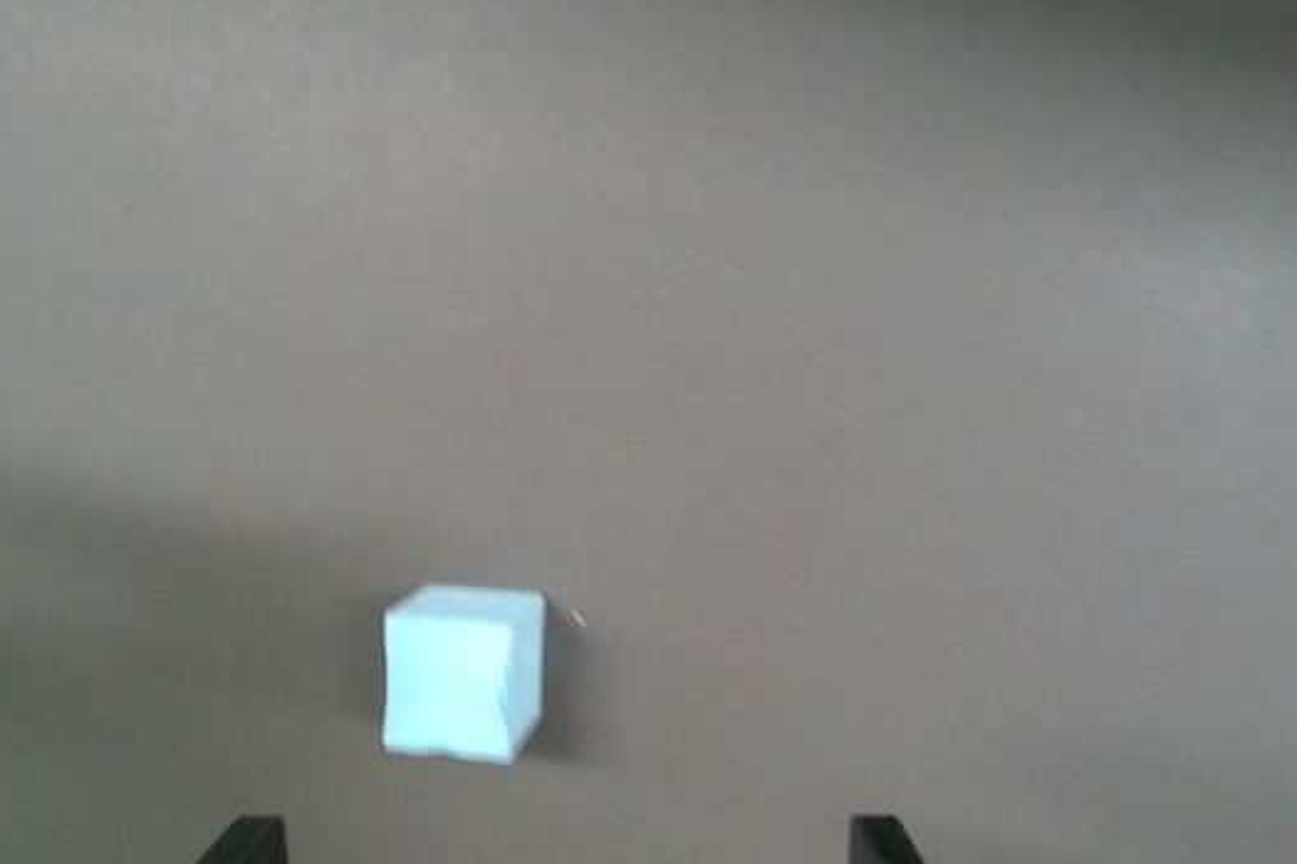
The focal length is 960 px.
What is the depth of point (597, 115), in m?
0.435
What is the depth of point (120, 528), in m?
0.497
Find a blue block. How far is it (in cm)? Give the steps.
Pixel: (466, 644)
Endpoints: (387, 669), (541, 676)
Span in pixels = sqrt((541 - 387)**2 + (676 - 669)**2) = 154 px
Actual span ~ 7.2 cm
Distance from the camera = focal length * actual span / span in pixels = 960 * 7.2 / 154 = 44.9 cm
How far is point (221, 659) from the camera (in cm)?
50.0
